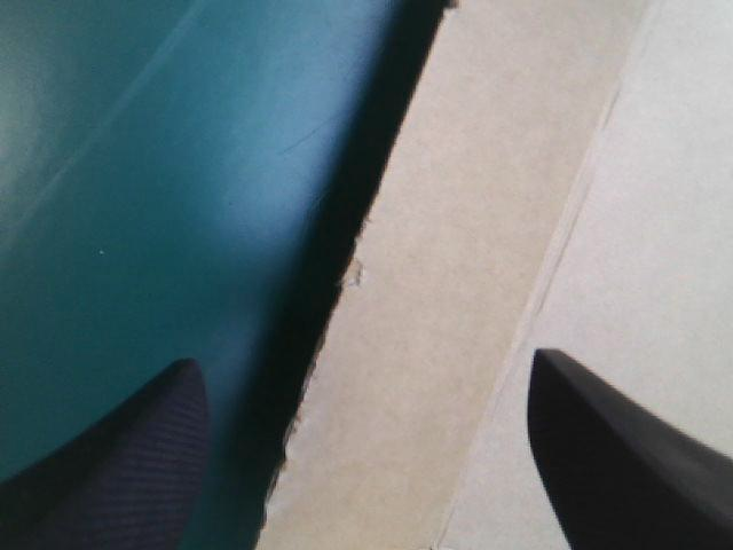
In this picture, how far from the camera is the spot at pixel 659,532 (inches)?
2.8 in.
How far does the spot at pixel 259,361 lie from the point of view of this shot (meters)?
0.207 m.
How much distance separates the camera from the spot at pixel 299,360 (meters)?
0.210 m.
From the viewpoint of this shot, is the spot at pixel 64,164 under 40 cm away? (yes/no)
Yes.
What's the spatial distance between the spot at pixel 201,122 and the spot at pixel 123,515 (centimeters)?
13.8 cm.
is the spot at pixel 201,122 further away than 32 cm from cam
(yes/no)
No.
